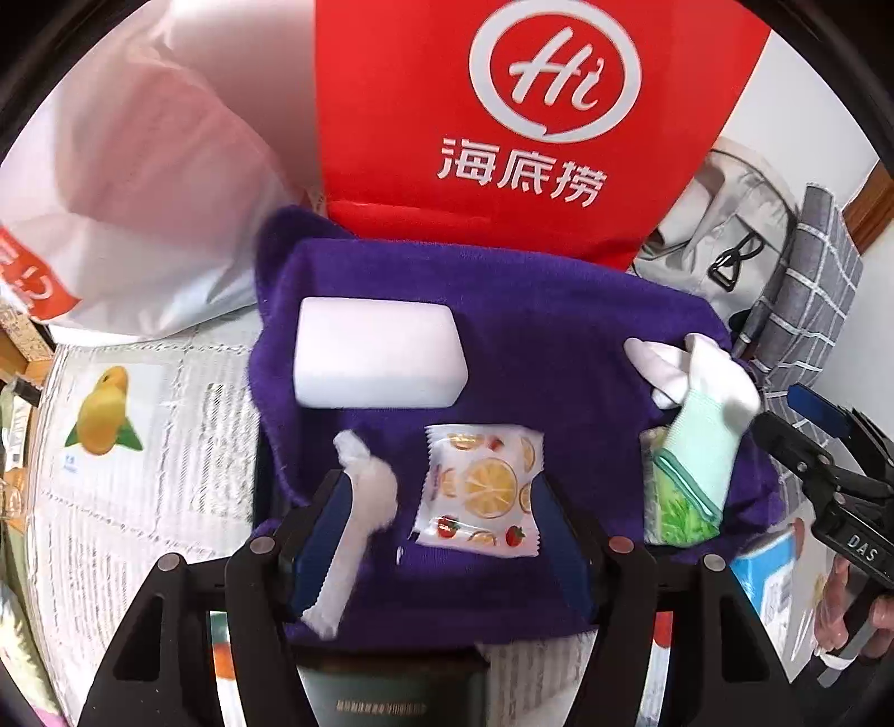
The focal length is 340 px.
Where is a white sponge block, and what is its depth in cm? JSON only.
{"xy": [380, 358], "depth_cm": 15.7}
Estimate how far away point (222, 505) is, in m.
0.15
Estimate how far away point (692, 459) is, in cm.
16.5
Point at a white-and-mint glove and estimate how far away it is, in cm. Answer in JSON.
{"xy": [704, 414], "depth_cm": 16.9}
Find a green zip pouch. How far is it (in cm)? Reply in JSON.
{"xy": [676, 503], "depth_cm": 16.5}
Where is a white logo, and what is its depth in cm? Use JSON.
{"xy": [531, 112], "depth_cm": 12.3}
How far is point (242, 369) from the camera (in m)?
0.18
